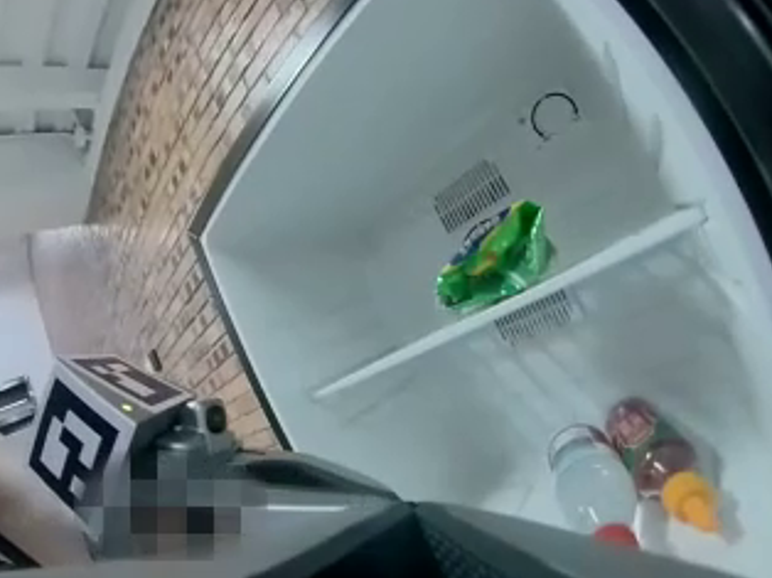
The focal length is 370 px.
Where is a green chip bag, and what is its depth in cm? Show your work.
Pixel: (507, 252)
Opposite edges: (437, 297), (544, 231)
Apparent size = sqrt((544 - 437)^2 + (297 - 231)^2) = 126 px
True size ≈ 8.4 cm
Distance = focal length * true size / apparent size = 370 * 8.4 / 126 = 24.7 cm
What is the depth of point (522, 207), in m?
0.234
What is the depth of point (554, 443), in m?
0.379
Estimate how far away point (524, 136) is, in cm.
33.6
